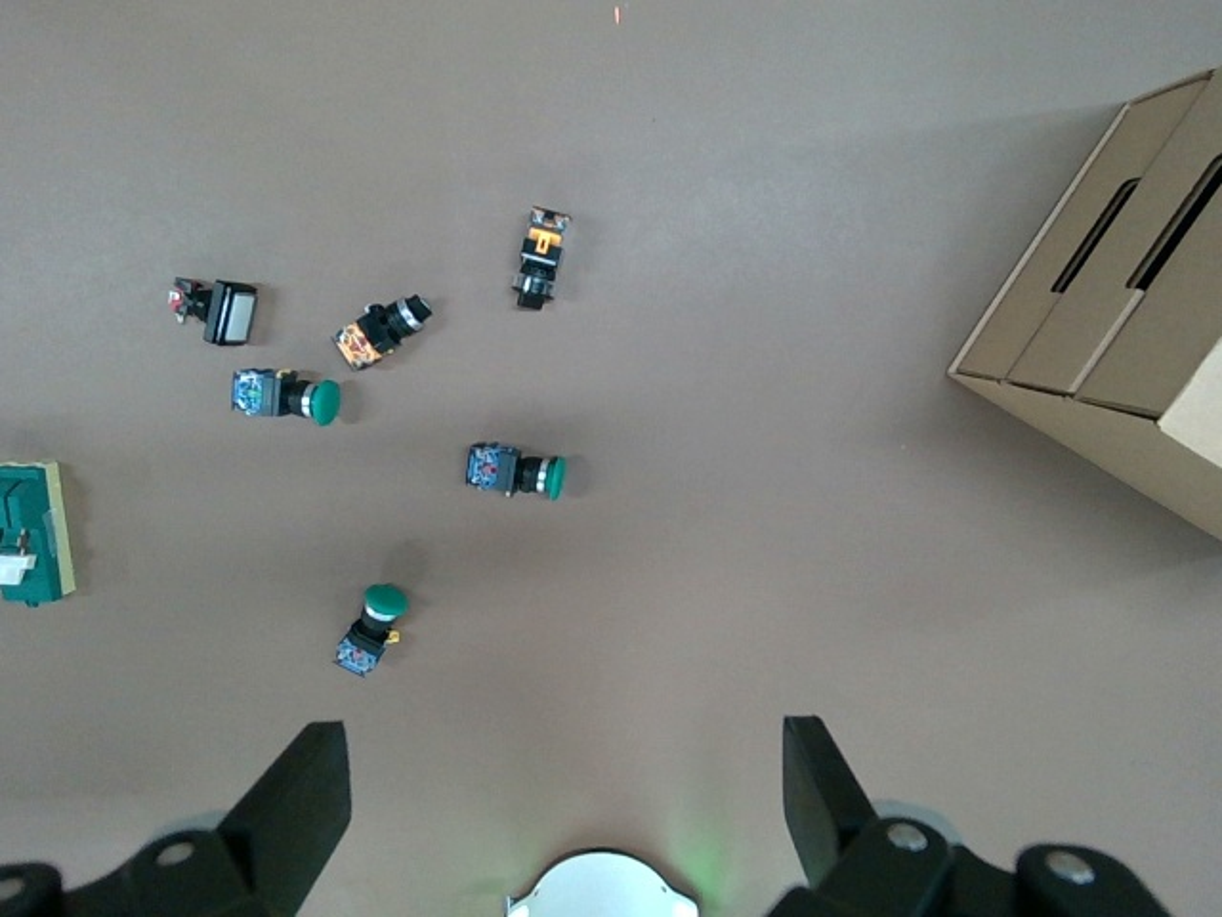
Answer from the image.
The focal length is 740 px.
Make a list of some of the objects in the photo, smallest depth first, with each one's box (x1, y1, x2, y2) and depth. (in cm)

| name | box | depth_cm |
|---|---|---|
| brown cardboard box | [951, 71, 1222, 537] | 44.1 |
| small bottle with black cap | [168, 277, 258, 346] | 57.8 |
| small bottle with black cap | [332, 296, 432, 371] | 58.7 |
| small bottle with teal cap | [231, 369, 342, 426] | 59.5 |
| small bottle with teal cap | [466, 441, 567, 501] | 60.6 |
| small bottle with teal cap | [336, 585, 409, 676] | 64.5 |

